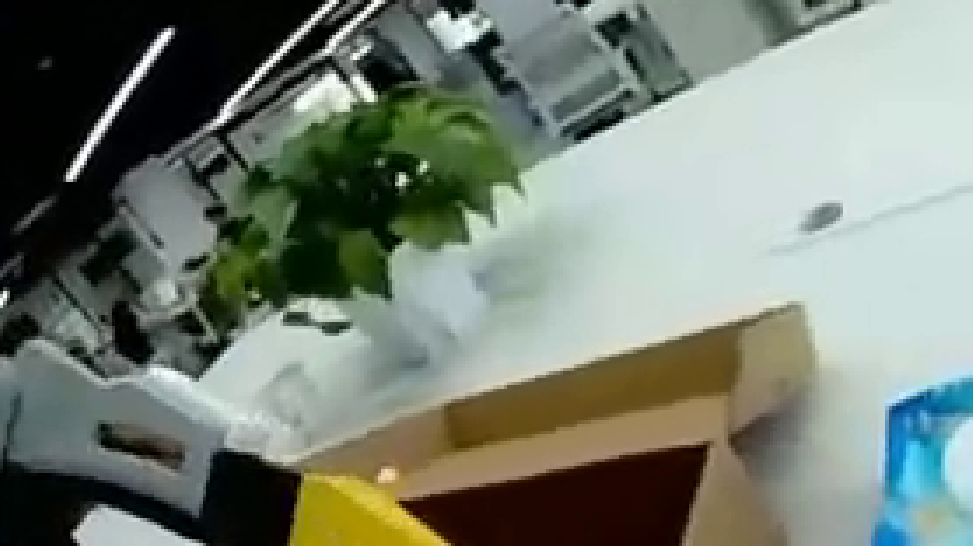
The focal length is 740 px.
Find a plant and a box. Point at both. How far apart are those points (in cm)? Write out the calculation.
Plant: pixel (411, 162), depth: about 75.7 cm
Box: pixel (600, 484), depth: about 32.4 cm
Difference in the image plane: about 28.1 cm
Depth difference = 75.7 - 32.4 = 43.3 cm
Total distance = sqrt(difference in the image plane^2 + depth difference^2) = sqrt(28.1^2 + 43.3^2) = 51.6 cm
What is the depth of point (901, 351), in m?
0.364
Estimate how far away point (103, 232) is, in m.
5.489
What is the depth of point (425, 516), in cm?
40.4
